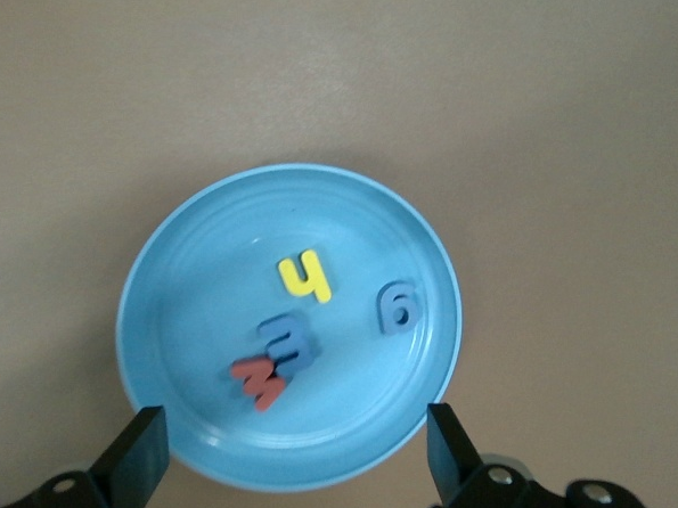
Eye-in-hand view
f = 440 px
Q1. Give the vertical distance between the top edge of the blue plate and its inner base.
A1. Around 24 mm

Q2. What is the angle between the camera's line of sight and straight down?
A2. Around 15°

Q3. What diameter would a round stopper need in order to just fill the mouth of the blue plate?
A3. Around 191 mm

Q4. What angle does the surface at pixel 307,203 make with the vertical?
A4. Around 69°

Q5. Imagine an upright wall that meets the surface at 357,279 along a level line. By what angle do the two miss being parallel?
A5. Around 88°

